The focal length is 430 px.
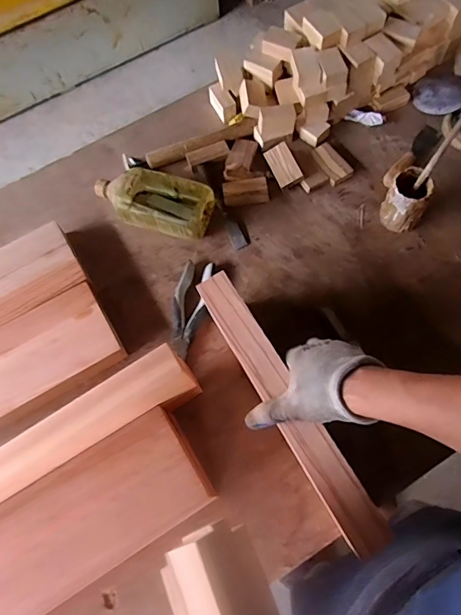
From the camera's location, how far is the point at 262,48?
0.808 m

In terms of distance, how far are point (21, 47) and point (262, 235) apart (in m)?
1.536

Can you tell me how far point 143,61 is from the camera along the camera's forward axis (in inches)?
74.06

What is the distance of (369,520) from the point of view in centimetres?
47.3

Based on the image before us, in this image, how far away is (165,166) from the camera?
828 millimetres

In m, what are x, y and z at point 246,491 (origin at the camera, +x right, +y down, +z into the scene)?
(0.022, 0.261, 0.617)

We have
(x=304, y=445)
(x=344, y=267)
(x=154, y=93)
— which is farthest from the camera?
(x=154, y=93)

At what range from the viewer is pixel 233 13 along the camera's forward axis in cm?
196.9

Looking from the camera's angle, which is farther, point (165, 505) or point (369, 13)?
point (369, 13)

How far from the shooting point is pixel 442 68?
0.874 m

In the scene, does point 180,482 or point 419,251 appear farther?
point 419,251

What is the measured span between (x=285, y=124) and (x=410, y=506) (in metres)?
0.752

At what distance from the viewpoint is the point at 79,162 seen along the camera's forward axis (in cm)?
83.9

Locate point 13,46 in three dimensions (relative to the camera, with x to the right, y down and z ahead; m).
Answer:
(-0.830, -0.996, 1.663)

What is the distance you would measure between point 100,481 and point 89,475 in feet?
0.055

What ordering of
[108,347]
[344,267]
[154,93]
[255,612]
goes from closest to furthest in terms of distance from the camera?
[255,612] < [108,347] < [344,267] < [154,93]

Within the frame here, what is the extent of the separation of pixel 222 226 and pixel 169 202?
112 mm

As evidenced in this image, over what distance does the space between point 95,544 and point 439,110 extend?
0.932 metres

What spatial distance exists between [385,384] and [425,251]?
1.284 ft

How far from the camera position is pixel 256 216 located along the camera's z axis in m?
0.785

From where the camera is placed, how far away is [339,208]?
30.90 inches

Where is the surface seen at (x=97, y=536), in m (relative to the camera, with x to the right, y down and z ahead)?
(-0.162, 0.279, 0.530)

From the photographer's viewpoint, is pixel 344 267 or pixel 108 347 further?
pixel 344 267
